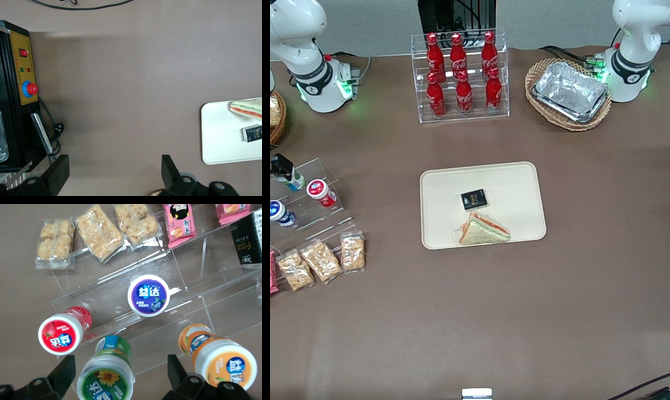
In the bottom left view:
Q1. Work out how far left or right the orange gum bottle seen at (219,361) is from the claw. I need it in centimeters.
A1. right by 9.2 centimeters

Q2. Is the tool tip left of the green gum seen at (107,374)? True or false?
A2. false

